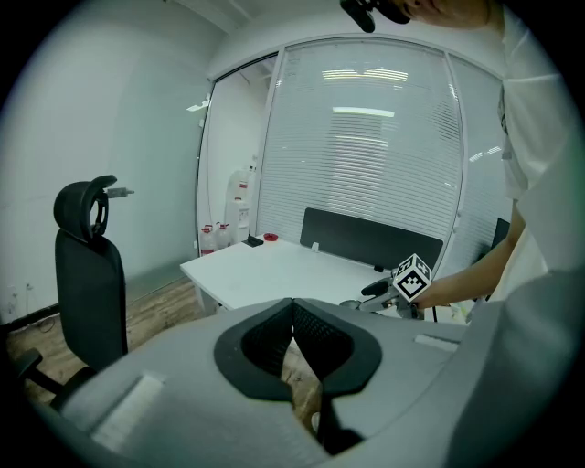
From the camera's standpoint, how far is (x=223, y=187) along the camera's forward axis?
1999mm

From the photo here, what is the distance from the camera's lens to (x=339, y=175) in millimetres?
731

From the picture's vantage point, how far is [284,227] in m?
0.94

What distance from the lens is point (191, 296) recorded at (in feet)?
3.84

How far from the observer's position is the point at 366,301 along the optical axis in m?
0.32

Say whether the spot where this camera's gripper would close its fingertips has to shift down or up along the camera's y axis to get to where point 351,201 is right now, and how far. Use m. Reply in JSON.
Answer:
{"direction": "up", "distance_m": 0.224}

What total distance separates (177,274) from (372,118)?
228.0 cm

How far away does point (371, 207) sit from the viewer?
69.1 cm

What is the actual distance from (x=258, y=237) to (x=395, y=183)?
0.91 metres

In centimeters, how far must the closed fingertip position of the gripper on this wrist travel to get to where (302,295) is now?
38.6

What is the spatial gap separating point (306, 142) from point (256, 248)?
28.20 inches

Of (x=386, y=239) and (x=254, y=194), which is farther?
(x=254, y=194)

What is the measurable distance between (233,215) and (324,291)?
2.00m

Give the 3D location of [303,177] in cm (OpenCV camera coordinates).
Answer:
(6.6, -33.7, 82.2)

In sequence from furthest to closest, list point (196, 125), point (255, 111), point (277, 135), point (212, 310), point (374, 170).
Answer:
1. point (255, 111)
2. point (196, 125)
3. point (277, 135)
4. point (374, 170)
5. point (212, 310)

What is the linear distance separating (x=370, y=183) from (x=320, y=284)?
1.929 ft

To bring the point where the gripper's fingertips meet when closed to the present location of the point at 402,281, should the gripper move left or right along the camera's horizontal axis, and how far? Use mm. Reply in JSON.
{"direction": "right", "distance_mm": 242}

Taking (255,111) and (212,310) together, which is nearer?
(212,310)

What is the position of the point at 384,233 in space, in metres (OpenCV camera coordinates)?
(0.489, 0.009, 0.655)

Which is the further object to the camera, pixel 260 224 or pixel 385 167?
pixel 260 224

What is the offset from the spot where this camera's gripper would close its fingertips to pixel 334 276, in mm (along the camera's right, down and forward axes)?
(182, 150, 486)

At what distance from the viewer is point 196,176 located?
52.32 inches

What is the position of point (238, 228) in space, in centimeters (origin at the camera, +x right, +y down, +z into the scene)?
(-86.4, -6.1, 211.1)

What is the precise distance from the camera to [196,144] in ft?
3.92

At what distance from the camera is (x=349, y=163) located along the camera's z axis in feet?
2.28

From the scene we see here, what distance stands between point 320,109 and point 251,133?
2.02 m

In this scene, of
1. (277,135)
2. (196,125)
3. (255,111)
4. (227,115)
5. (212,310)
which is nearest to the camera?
(212,310)
